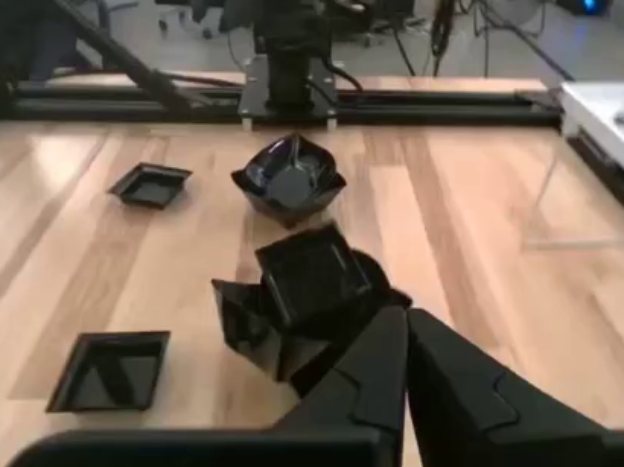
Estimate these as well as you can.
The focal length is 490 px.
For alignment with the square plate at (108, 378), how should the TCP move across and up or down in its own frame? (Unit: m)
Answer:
It's 0.178 metres to the left and 0.143 metres down in the gripper's frame.
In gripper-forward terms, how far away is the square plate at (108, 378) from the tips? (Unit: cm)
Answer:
Approx. 17.6 centimetres.
